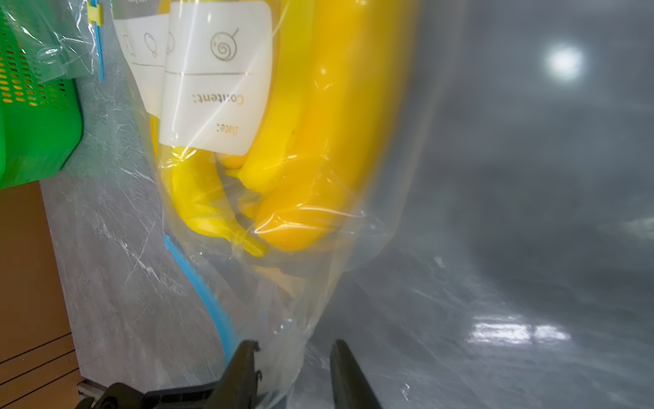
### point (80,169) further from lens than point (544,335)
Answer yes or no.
yes

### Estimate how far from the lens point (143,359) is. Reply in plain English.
Along the camera's viewing axis, point (143,359) is 14.6 inches out.

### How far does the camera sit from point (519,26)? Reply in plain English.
From the viewpoint of this photo, point (519,26) is 4.6 inches away.

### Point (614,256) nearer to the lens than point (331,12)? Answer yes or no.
no

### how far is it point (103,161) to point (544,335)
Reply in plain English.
The vector from point (103,161) to point (544,335) has a length of 17.9 inches.

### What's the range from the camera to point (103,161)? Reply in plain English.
The camera is separated from point (103,161) by 14.0 inches.

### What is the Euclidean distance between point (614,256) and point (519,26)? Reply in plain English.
distance from point (614,256) to point (519,26) is roughly 3.3 inches

